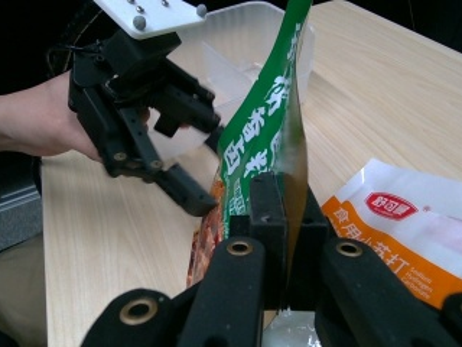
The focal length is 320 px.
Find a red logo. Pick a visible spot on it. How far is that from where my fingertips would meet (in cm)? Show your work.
Where the fingertips would meet: at (268, 191), depth ≈ 11.2 cm
Red logo: at (387, 206), depth ≈ 25.7 cm
Ahead = object depth − fingertip depth = 25.7 − 11.2 = 14.5 cm
Right of the fingertips ≈ 11.0 cm
Down from the fingertips ≈ 2.0 cm
Straight-line distance = √(ahead² + right² + down²) = √(14.5² + 11.0² + 2.0²) = 18.3 cm
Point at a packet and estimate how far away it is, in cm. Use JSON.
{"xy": [456, 234], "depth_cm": 20.5}
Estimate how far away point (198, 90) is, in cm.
25.2
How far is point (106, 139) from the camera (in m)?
0.197
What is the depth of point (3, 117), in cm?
25.5
